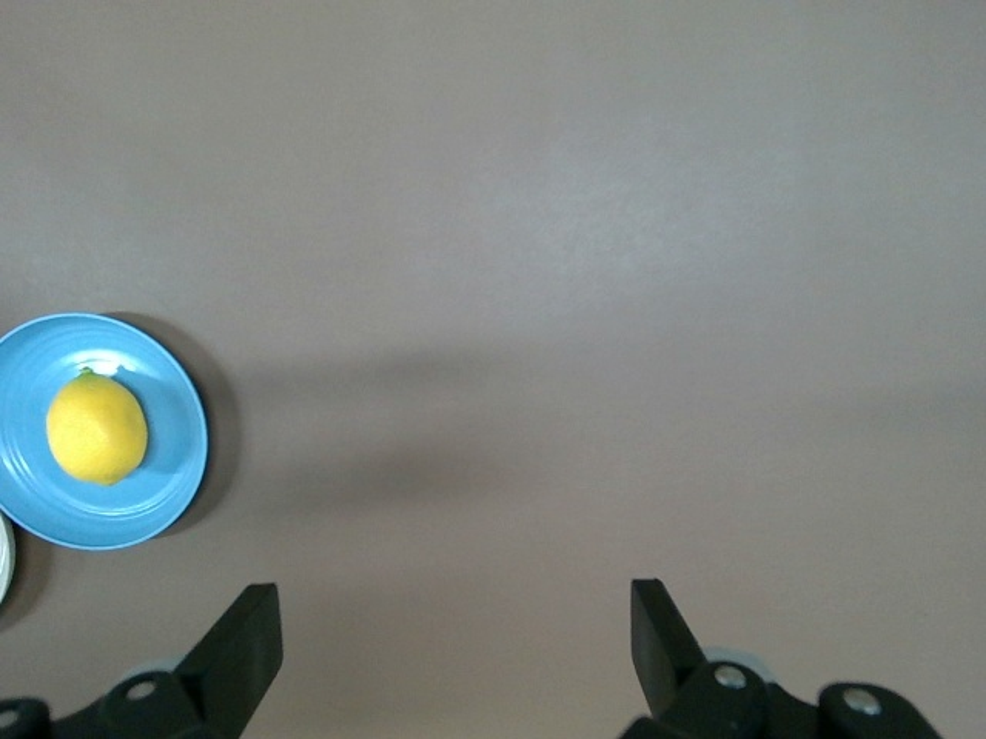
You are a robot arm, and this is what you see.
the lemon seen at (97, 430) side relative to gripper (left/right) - left
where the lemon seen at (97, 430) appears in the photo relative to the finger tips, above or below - above
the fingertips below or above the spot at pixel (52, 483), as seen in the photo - below
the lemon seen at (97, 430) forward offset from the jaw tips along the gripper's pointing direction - 0.284m
